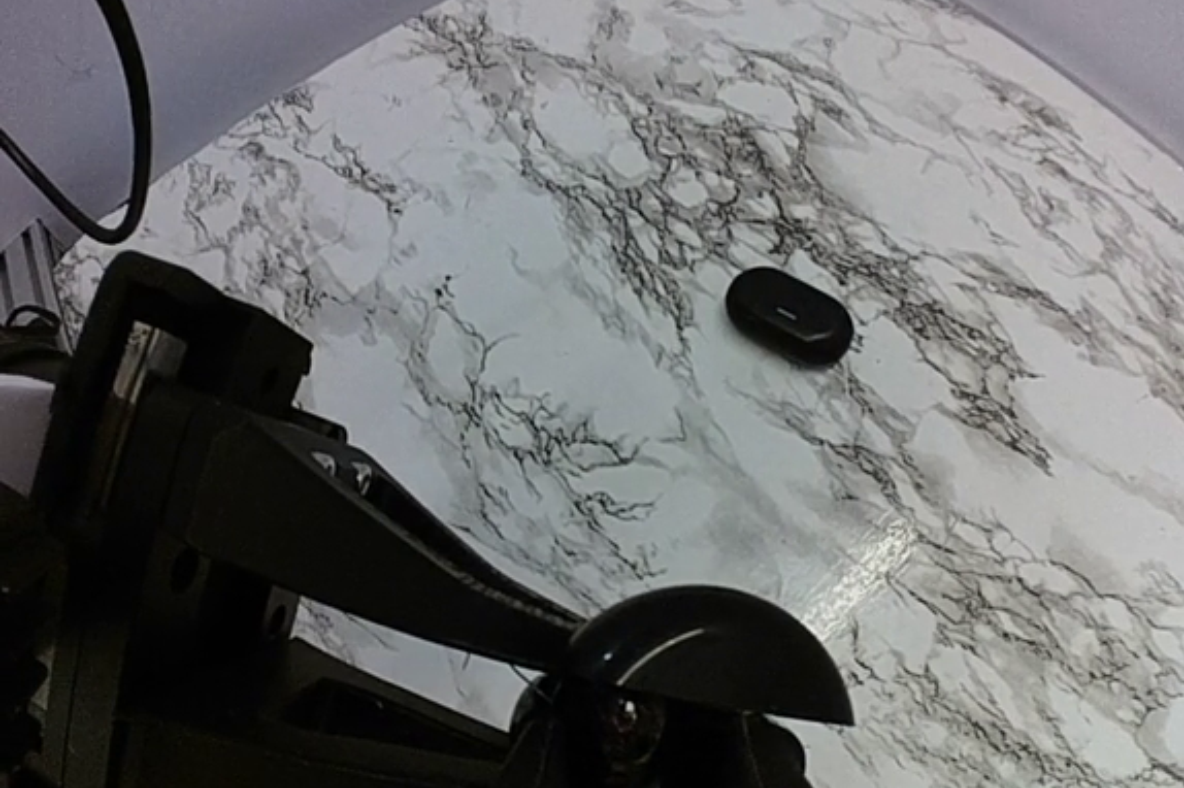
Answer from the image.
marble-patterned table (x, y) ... 1032,580
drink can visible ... no
